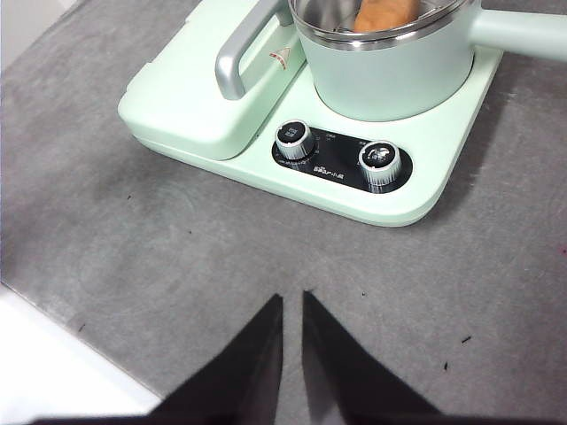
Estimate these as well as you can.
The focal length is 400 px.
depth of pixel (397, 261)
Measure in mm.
352 mm

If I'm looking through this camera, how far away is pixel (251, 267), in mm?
390 mm

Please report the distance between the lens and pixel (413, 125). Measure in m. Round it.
0.35 m

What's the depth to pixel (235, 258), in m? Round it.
0.40 m

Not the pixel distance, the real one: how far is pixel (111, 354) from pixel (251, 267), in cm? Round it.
16 cm

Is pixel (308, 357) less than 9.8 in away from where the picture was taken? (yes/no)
yes

